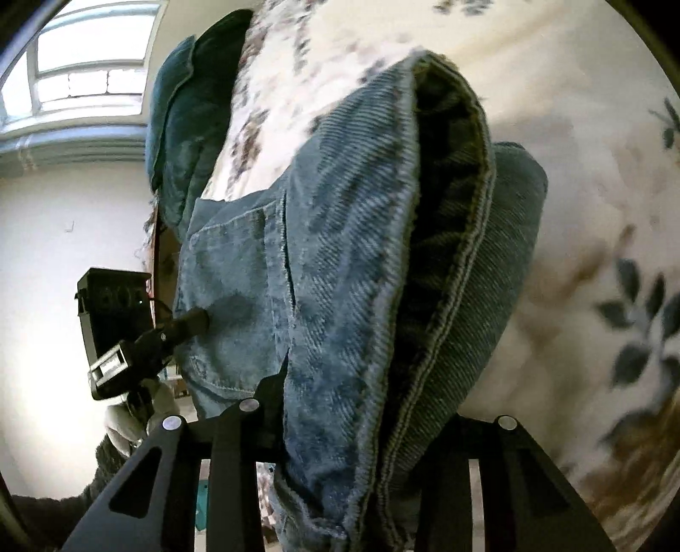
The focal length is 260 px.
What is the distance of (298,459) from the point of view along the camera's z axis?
6.4 cm

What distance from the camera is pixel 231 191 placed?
1.680ft

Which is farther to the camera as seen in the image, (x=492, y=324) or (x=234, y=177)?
(x=234, y=177)

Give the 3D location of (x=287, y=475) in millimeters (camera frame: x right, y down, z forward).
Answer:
(-16, 60, 68)

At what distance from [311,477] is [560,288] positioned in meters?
0.145

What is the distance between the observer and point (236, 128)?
53.2 centimetres

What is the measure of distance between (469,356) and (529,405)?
103 millimetres

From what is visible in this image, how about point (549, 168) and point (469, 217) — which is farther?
point (549, 168)

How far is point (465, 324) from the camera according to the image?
5.9 cm

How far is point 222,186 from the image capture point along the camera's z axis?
580mm

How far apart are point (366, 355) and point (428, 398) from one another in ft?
0.074

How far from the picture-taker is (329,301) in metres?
0.063

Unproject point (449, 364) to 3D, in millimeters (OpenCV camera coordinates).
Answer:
(28, 19, 59)

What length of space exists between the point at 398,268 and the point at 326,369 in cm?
2.9

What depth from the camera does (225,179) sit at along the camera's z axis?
566mm

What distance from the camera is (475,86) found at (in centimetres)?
13.8

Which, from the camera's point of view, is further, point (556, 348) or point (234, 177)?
point (234, 177)

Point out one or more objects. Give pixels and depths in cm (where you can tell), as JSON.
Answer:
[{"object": "pants", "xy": [340, 276], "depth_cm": 6.0}, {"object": "floral bedspread", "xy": [595, 212]}, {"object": "window", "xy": [86, 72]}, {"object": "teal cushion", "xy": [191, 118], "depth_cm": 66.7}]
